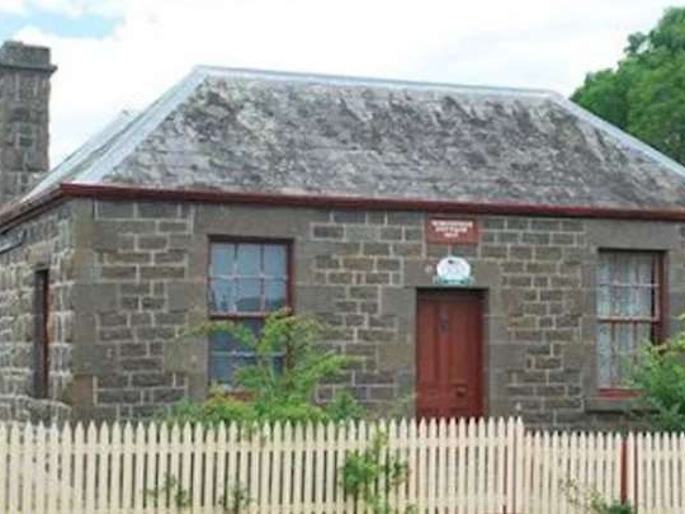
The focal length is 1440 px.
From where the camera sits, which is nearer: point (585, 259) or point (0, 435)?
point (0, 435)

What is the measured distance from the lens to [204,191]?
15.4m

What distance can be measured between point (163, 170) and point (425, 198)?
3.02 metres

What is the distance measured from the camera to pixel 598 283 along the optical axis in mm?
17396

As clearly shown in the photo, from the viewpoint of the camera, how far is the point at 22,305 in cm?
1733

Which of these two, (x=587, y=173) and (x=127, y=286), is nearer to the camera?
(x=127, y=286)

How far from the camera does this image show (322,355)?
47.6 ft

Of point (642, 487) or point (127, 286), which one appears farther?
point (127, 286)

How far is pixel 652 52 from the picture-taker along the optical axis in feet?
102

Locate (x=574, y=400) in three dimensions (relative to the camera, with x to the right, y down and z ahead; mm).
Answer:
(2740, 1697, 17095)

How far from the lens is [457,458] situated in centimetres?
1211

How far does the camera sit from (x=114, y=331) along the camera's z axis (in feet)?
49.4

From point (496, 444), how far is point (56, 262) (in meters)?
5.71

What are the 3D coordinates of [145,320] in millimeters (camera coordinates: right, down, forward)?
(-2078, 668, 15165)

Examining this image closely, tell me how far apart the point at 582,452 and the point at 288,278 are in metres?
4.73

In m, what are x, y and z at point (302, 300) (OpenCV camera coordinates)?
(-0.44, 0.48, 15.89)

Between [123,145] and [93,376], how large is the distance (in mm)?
2645

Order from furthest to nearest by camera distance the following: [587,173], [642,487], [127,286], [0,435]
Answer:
[587,173] → [127,286] → [642,487] → [0,435]

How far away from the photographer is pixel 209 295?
51.2ft

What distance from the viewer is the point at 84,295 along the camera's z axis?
14.9 metres

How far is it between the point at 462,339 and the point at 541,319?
0.97m

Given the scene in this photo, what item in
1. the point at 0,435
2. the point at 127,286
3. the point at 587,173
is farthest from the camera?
the point at 587,173

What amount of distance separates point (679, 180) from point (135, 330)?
294 inches
